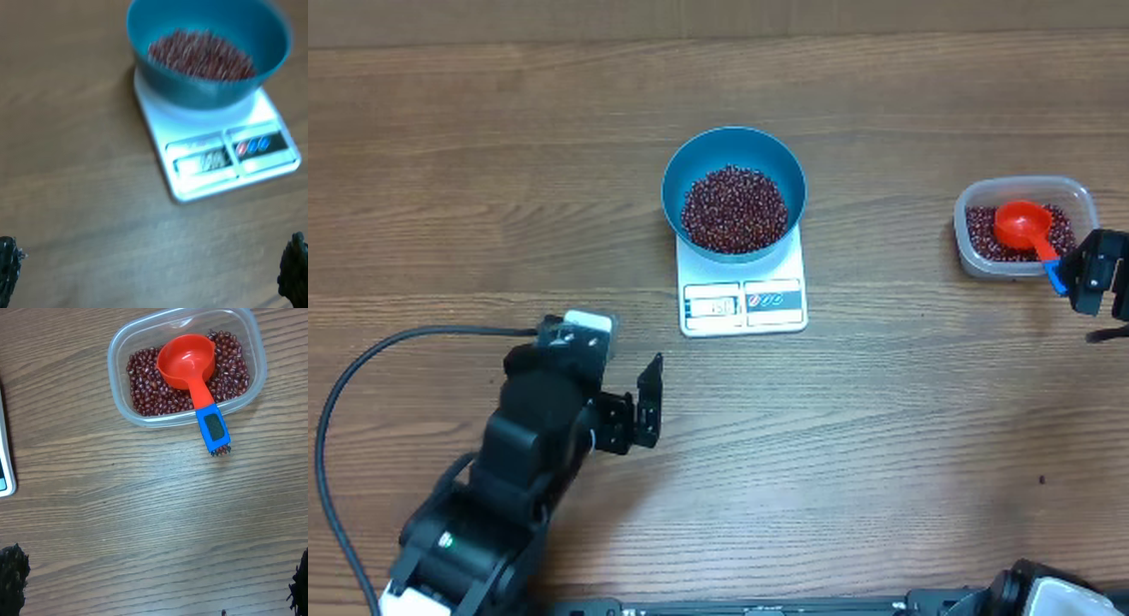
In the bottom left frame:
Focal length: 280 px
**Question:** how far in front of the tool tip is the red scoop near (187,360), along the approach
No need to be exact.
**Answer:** 11in along the approach axis.

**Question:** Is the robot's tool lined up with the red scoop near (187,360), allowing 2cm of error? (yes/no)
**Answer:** No

